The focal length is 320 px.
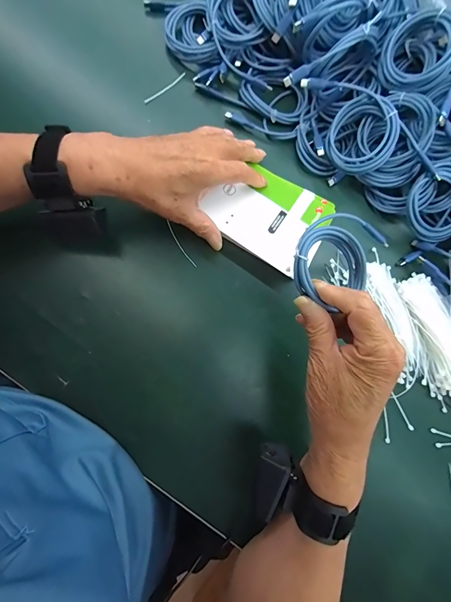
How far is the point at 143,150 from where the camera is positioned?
29.3 centimetres

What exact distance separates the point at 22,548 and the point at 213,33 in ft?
1.706

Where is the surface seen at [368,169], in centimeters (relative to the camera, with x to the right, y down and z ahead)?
(16.9, -15.5, 37.2)

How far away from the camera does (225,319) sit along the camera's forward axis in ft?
1.276

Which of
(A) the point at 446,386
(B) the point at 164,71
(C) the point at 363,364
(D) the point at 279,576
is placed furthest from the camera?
(B) the point at 164,71

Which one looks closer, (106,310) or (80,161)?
(80,161)

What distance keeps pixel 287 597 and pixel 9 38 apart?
916mm

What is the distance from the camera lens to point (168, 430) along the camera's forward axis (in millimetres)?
370

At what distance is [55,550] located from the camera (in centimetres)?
20.1

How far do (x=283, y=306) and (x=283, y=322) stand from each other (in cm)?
1.9

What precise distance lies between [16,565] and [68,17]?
81.8 cm

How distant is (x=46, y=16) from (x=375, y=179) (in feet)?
2.148

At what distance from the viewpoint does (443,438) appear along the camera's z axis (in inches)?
14.48

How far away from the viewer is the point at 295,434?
13.62 inches

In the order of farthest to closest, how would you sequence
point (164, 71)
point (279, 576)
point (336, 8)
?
point (164, 71), point (336, 8), point (279, 576)

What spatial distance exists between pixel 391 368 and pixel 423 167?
266 mm

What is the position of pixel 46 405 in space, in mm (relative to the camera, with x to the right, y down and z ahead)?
(-179, 104, 315)

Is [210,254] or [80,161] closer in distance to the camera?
[80,161]

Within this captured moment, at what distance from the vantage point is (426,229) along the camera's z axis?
38.0 centimetres

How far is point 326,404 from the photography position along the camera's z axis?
0.823 ft

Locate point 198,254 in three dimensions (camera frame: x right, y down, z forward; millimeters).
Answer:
(-31, -55, 375)

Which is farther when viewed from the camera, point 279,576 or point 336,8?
point 336,8

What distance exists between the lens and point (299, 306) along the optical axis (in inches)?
10.62
